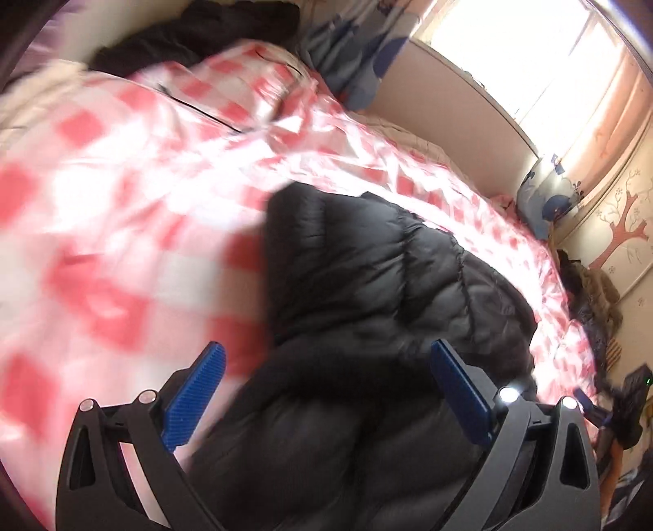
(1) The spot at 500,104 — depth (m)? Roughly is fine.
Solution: Roughly 0.72 m.
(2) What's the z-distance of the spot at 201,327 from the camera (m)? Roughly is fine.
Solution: Estimated at 0.19 m.
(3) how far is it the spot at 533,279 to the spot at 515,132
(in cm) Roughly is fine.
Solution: 71 cm
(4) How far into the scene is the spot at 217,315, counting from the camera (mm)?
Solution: Somewhere near 211 mm.
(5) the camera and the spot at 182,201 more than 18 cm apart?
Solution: yes
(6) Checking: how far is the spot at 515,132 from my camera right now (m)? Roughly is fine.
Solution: It's roughly 0.79 m from the lens.
